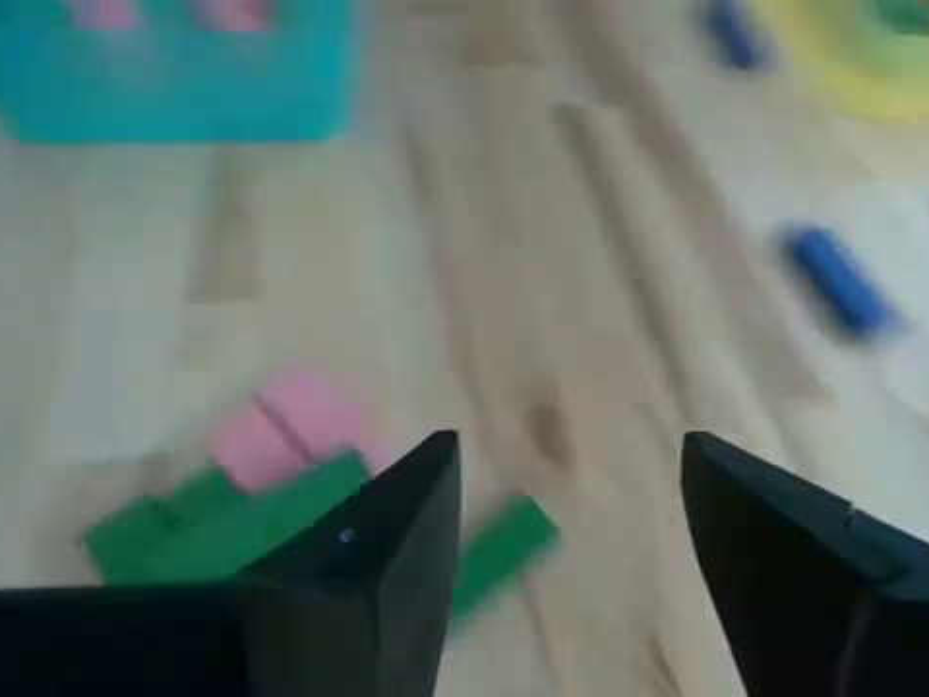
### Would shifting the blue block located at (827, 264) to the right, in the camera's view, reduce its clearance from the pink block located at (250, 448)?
no

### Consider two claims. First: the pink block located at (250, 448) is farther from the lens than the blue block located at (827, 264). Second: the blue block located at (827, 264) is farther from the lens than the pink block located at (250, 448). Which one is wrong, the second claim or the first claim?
the first claim

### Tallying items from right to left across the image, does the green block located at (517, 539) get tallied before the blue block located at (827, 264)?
no

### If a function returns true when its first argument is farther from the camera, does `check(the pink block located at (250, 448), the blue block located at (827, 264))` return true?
no

